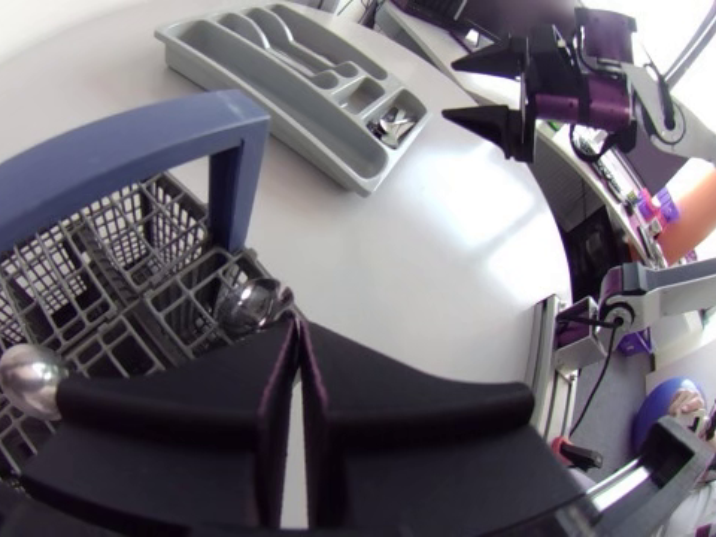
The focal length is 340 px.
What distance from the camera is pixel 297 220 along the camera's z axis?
334 millimetres

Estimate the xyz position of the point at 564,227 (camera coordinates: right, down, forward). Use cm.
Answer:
(147.7, -25.1, 206.3)

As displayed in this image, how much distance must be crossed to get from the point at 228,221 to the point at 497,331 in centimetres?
37.2

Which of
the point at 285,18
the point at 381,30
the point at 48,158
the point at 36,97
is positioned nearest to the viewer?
the point at 48,158

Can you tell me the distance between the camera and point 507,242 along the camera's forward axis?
500 millimetres

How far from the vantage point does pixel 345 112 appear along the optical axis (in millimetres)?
384

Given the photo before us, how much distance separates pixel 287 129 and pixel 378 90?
0.693 feet

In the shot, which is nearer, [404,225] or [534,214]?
[404,225]

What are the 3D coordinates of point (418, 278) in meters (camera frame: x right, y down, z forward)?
(0.068, 0.011, 0.374)

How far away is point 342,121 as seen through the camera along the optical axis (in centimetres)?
39.0

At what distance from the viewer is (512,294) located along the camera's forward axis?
0.45 metres

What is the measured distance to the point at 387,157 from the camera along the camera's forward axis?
392 mm

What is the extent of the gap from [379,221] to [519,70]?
0.24 meters

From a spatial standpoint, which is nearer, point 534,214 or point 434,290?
point 434,290

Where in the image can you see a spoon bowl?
(245, 303)

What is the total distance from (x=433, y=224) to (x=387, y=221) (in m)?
0.07

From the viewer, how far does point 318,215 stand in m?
0.35

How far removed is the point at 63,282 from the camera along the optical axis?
0.345 feet
